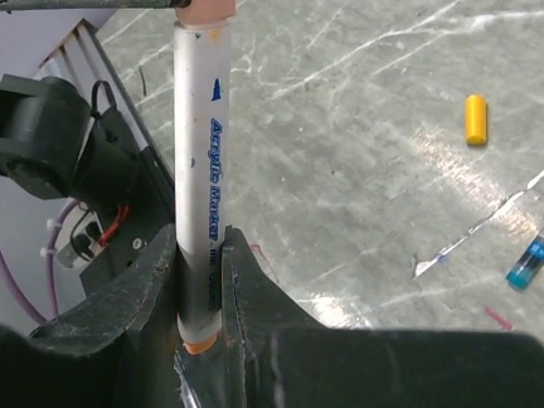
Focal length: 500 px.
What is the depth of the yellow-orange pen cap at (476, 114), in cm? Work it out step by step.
Actual size: about 3.3 cm
Edge pixels: (476, 95), (476, 145)
Apparent size = 145 - 95 = 50 px
Distance = focal length * actual size / apparent size = 500 * 3.3 / 50 = 33.0 cm
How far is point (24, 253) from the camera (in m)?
0.550
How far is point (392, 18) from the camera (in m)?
0.395
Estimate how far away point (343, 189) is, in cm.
36.2
